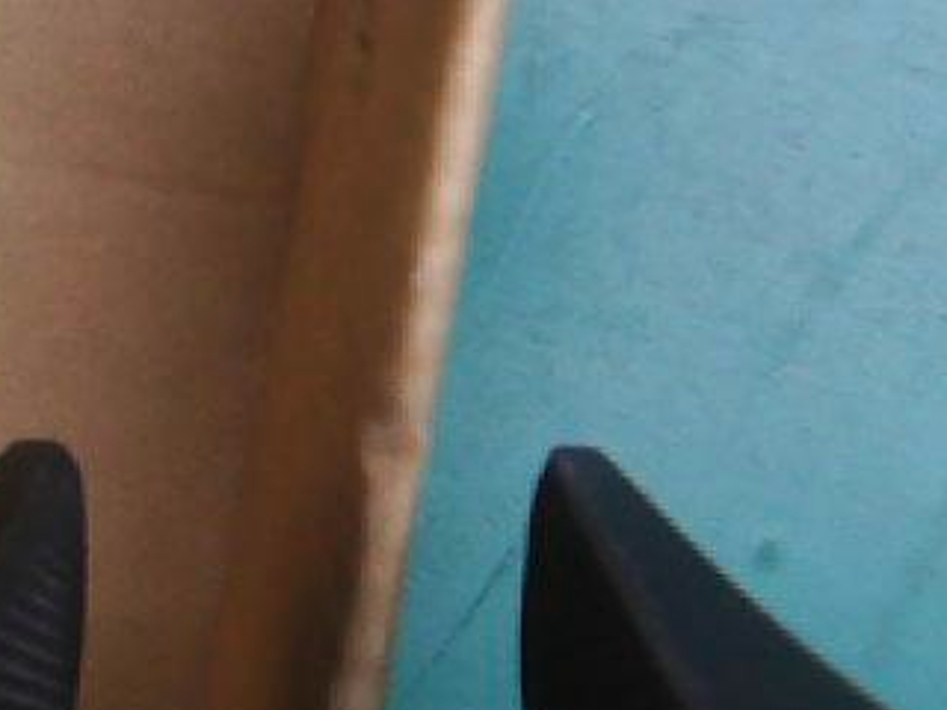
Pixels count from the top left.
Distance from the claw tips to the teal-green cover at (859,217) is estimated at 0.109 m.
